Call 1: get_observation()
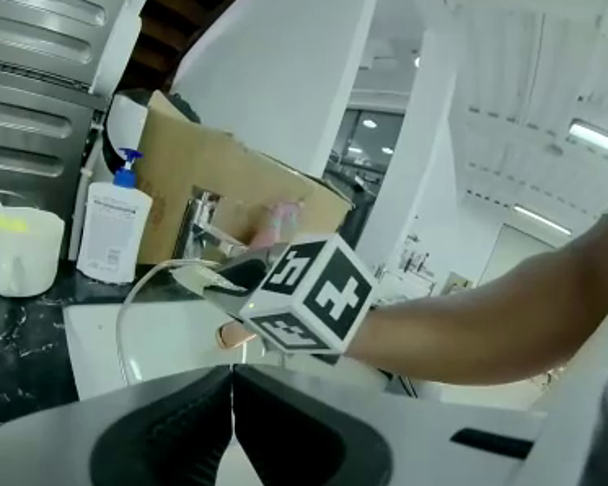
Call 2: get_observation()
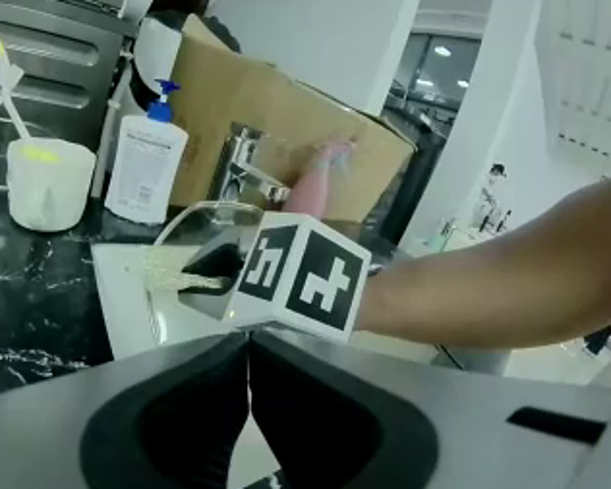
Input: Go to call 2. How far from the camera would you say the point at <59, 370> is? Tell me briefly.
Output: Somewhere near 0.5 feet.
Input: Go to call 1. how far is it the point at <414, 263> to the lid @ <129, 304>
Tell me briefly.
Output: About 20.7 feet apart.
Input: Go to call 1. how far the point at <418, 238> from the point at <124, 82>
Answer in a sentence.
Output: It's about 20.5 feet.
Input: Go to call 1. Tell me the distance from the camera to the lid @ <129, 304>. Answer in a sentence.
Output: The camera is 0.9 feet from the lid @ <129, 304>.
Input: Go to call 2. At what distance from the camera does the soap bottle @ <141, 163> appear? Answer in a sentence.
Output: That's 1.1 feet.
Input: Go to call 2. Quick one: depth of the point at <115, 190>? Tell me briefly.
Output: Depth: 1.1 feet.
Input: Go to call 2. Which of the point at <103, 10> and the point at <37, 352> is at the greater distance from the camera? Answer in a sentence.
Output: The point at <103, 10> is the farther one.
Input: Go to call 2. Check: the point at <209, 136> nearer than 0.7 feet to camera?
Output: no
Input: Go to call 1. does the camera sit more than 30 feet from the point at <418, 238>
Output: no
